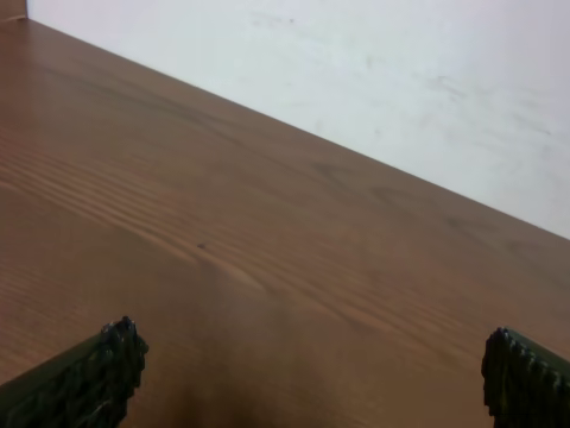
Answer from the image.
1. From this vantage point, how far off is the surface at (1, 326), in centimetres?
24.4 cm
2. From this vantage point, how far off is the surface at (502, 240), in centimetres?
52.1 cm
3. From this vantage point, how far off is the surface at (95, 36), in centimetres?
61.4 cm
